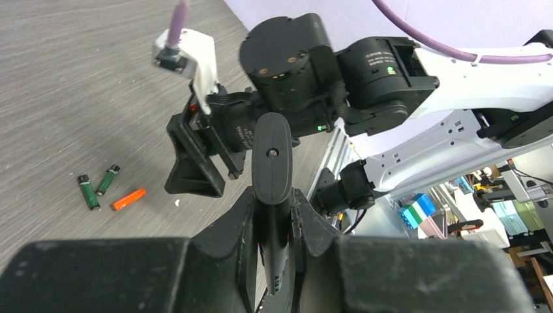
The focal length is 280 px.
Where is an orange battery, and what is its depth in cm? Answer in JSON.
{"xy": [137, 195], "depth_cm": 36.0}
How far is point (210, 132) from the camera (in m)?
0.269
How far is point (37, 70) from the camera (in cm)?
35.0
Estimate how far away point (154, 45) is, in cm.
23.7
